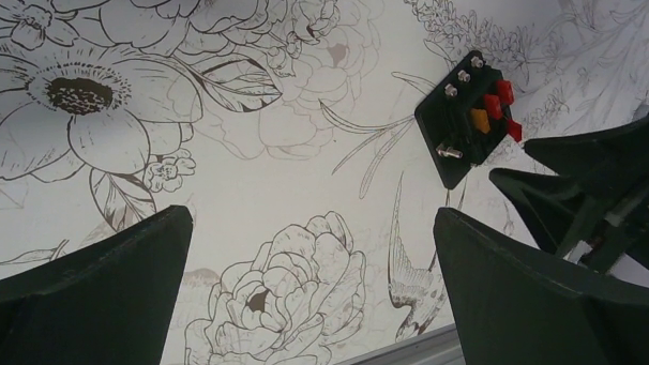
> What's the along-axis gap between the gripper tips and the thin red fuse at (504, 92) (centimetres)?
Approximately 14.6 cm.
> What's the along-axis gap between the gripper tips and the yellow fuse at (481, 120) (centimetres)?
Approximately 12.7 cm.
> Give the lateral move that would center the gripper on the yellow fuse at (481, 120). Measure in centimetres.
My estimate is 12.1 cm right.
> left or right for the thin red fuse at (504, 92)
Easy: right.
